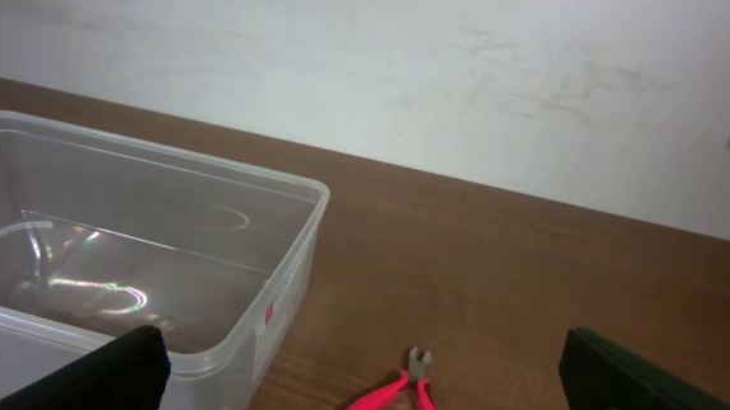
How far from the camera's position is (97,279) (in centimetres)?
34.0

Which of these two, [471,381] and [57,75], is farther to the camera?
[57,75]

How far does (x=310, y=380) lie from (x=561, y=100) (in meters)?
0.49

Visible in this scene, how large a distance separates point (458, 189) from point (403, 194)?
0.305 ft

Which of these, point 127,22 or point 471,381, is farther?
point 127,22

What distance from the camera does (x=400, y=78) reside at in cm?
59.0

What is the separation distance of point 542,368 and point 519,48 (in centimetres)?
40.5

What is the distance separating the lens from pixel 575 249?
0.50 metres

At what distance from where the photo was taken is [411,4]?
0.55 metres

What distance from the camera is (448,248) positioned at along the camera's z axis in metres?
0.46

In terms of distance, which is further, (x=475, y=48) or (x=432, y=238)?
(x=475, y=48)

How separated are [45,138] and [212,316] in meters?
0.22

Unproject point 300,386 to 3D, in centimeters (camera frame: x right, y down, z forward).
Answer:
(-4.4, 12.4, 28.4)

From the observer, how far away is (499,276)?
428 millimetres

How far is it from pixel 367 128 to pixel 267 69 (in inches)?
7.01

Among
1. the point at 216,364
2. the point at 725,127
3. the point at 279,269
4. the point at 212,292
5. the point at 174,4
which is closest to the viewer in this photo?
the point at 216,364

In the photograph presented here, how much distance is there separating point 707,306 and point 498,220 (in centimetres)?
23.2

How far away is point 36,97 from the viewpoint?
0.67 meters

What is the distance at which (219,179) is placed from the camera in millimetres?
340

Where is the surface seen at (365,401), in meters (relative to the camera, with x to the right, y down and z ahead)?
(0.000, 0.132, 0.277)

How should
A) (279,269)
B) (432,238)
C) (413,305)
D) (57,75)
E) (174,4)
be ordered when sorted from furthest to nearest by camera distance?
(57,75) > (174,4) > (432,238) > (413,305) > (279,269)

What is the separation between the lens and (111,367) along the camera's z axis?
0.245 ft

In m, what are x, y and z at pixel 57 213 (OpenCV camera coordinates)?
(-0.298, 0.009, 0.396)
